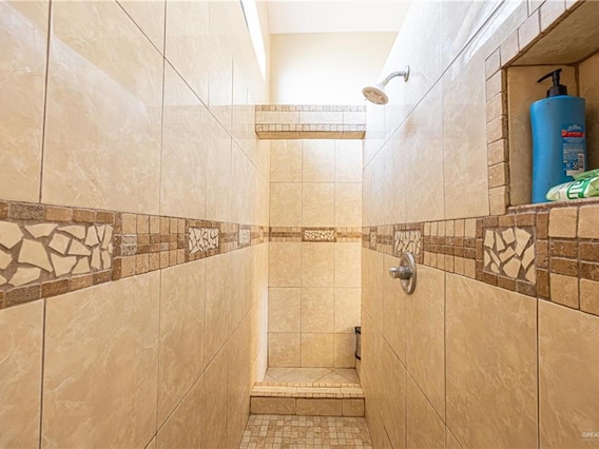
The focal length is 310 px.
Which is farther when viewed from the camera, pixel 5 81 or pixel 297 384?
pixel 297 384

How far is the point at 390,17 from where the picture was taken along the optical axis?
2477 mm

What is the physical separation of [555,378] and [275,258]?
2.25m

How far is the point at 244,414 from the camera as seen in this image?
1696 millimetres

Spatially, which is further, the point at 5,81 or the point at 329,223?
the point at 329,223

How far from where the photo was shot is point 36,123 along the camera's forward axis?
364 mm

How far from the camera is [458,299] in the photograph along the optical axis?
730 millimetres

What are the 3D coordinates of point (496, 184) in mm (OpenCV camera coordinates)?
(378, -76, 584)

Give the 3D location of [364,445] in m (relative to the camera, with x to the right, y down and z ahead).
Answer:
(0.35, 1.19, 1.65)

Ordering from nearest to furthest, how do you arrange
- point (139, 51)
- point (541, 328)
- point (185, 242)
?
point (541, 328), point (139, 51), point (185, 242)

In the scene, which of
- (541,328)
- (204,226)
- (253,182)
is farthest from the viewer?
(253,182)

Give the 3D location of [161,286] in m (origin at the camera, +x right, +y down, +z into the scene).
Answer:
(-0.30, 0.14, 0.69)

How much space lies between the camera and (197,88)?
0.87 m

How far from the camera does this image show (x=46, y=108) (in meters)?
0.38

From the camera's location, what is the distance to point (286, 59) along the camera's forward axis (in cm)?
262

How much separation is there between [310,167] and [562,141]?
2.18 meters

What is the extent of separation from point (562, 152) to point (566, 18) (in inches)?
7.7

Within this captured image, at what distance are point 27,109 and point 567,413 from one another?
79 cm

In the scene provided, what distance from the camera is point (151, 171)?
63cm

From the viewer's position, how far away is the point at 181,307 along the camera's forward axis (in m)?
0.79

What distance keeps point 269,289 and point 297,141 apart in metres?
1.28

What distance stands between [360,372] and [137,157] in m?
2.15

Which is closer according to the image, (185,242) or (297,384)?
(185,242)
